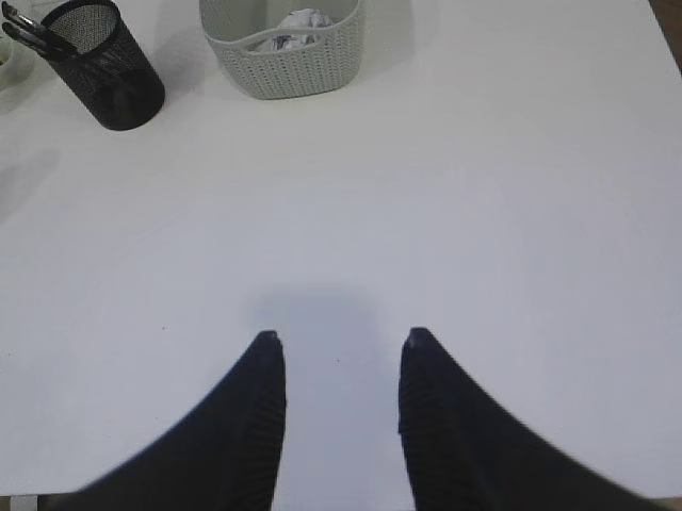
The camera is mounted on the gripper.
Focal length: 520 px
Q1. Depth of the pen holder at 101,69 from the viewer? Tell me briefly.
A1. I'd say 19.1 inches.

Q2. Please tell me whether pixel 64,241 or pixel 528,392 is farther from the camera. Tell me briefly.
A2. Pixel 64,241 is further away.

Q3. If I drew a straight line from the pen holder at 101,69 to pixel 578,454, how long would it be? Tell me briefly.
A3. Estimated: 19.8 inches.

